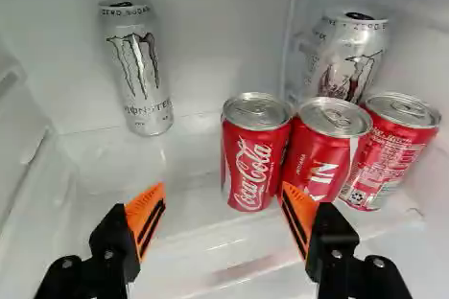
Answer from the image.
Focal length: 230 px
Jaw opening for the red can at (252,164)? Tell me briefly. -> 2.0 inches wide.
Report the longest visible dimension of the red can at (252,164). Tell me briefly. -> It's about 4.4 inches long.
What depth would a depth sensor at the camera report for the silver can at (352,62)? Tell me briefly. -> About 7.8 inches.
